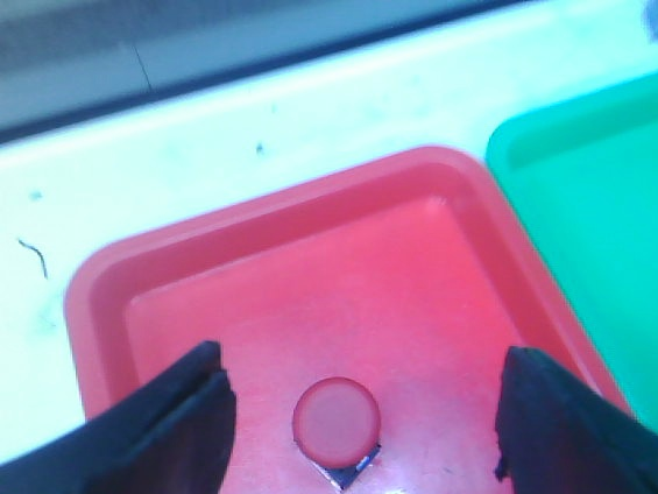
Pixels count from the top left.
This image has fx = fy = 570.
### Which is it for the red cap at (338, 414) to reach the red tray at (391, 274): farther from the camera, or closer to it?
farther

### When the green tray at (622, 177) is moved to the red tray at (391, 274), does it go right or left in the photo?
left

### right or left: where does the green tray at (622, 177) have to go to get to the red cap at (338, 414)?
left

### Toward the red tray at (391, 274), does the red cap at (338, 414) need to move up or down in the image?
up

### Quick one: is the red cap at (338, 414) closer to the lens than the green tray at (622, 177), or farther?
closer

